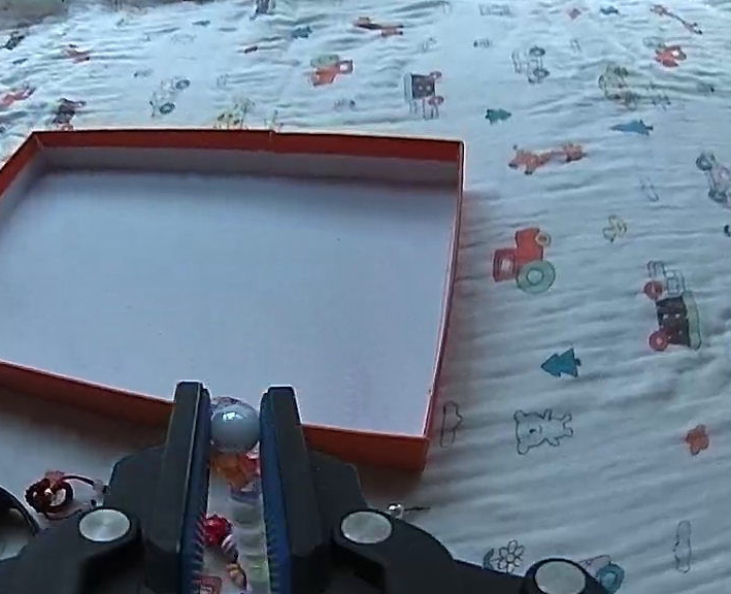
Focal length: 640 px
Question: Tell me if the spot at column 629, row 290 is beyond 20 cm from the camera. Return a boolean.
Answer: True

